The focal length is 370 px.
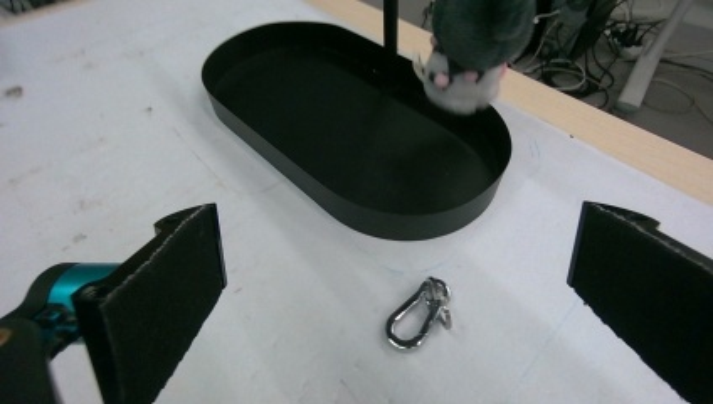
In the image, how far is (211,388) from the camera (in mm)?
189

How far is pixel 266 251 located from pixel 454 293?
0.121 meters

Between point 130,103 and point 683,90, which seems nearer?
point 130,103

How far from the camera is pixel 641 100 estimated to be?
53.77 inches

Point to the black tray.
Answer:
(253, 127)

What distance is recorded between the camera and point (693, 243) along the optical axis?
23.8 centimetres

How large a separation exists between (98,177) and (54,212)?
0.039 m

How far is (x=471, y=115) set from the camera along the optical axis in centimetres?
29.7

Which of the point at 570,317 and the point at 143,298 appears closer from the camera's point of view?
the point at 143,298

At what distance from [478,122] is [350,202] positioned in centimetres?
13.7

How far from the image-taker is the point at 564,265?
0.756ft

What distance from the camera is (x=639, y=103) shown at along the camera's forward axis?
123.7 centimetres

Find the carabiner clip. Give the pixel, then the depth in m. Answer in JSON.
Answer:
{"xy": [416, 313], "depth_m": 0.208}

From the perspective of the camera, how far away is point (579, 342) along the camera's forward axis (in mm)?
199

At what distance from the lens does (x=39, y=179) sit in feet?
0.957

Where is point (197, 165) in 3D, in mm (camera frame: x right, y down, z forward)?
(-127, -29, 293)

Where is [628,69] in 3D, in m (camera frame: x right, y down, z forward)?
(1.113, -0.539, 1.484)

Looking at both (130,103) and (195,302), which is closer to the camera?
(195,302)

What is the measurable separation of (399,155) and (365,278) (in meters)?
0.112
